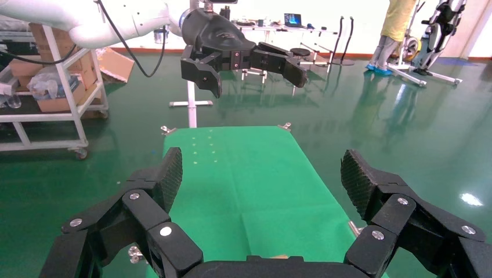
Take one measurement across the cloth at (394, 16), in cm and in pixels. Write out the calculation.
Physical size ≈ 29.7 cm
Opposite edges: (386, 14), (408, 21)
Size in the image = √((408 - 386)² + (21 - 14)²) = 23 px
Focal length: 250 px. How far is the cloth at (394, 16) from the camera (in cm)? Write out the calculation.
Distance = focal length × physical size / size in the image = 250 × 29.7 / 23 = 322.8 cm
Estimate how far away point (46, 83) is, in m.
1.518
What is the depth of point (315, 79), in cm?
369.5
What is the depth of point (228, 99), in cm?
306.4
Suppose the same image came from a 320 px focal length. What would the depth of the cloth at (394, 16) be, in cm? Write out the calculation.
Distance = focal length × physical size / size in the image = 320 × 29.7 / 23 = 413.2 cm
